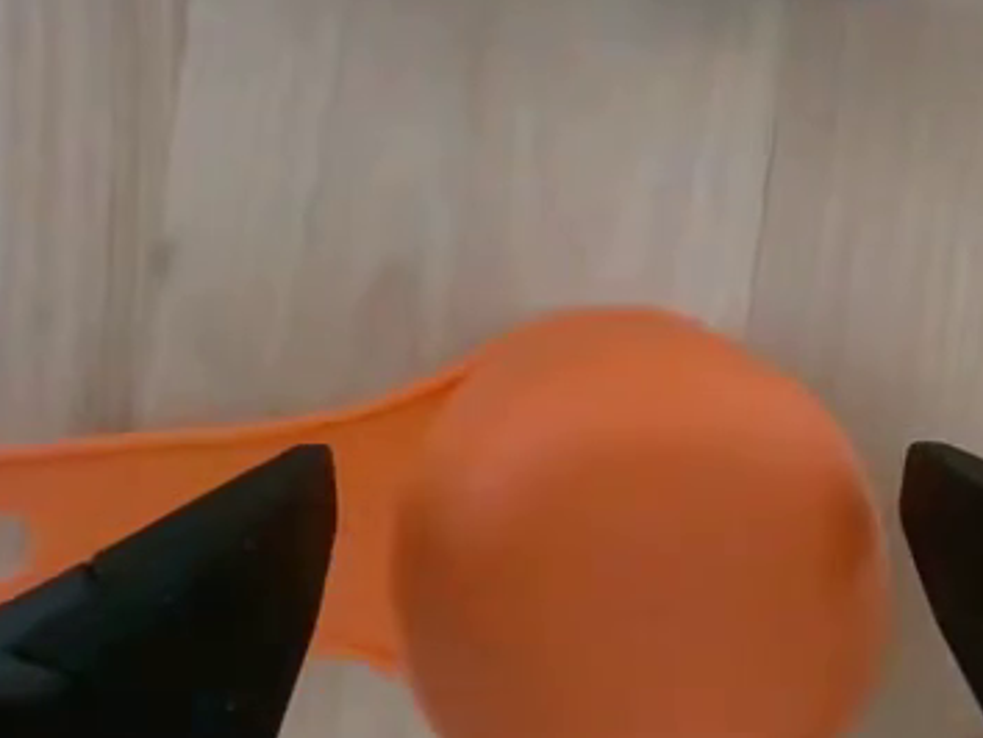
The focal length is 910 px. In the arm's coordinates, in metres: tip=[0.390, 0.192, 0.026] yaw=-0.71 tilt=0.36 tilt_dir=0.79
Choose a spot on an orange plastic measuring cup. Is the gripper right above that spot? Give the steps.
Orange plastic measuring cup: pixel (628, 570)
Where the gripper would land: (629, 494)
Error right in the image ≈ -0.001 m
Error up in the image ≈ -0.007 m
Image right, in the arm's axes = (cos(yaw), sin(yaw)) = (cos(-0.71), sin(-0.71)) = (0.758, -0.652)
Image up, in the arm's axes = (-sin(yaw), cos(yaw)) = (0.652, 0.758)
Move = error right × image right + error up × image up = -0.001 × (0.758, -0.652) + (-0.007) × (0.652, 0.758) = (-0.005, -0.005) m
New position = tip + move = (0.390, 0.192) + (-0.005, -0.005) = (0.385, 0.187) m
Length of the move = √((-0.005)² + (-0.005)²) = 0.007 m
Lined up (within 0.02 m)? 0.007 < 0.02, so yes
